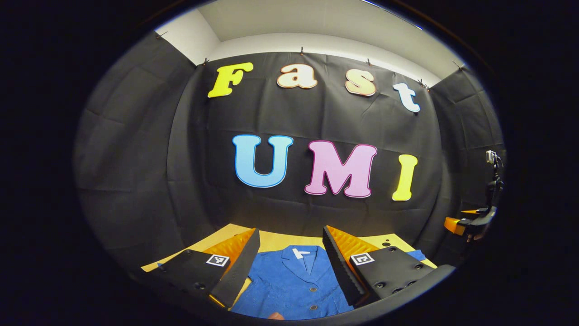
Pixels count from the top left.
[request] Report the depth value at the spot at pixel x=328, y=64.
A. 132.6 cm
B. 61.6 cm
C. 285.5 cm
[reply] B
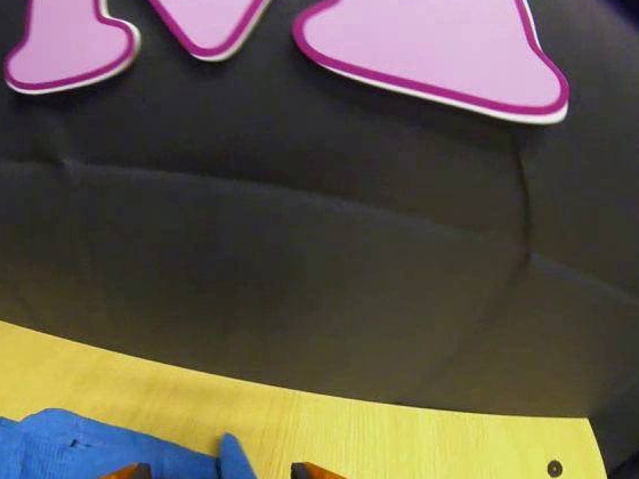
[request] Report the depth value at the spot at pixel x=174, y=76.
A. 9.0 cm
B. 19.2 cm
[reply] B
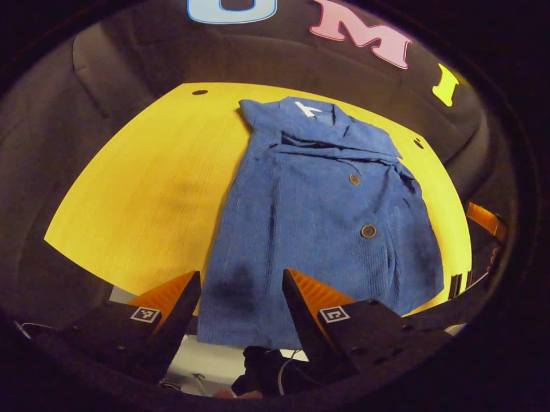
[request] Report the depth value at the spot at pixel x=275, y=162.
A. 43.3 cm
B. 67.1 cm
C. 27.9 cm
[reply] C
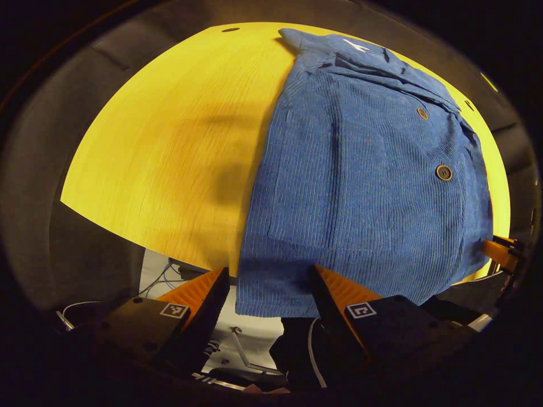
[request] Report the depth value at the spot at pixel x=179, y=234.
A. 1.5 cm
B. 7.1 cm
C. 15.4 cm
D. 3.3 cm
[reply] C
